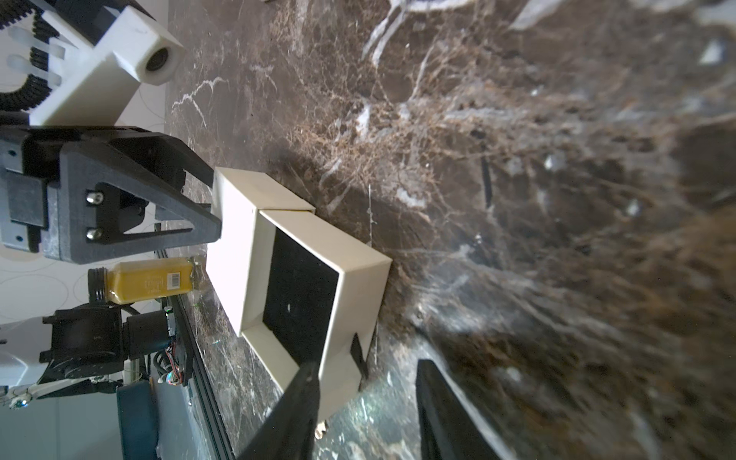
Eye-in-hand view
### What's the depth to the yellow jar (meters)?
0.336 m

### Compute the lateral displacement of the yellow jar from the center of the fingertips. (Unit: meters)
left: 0.297 m

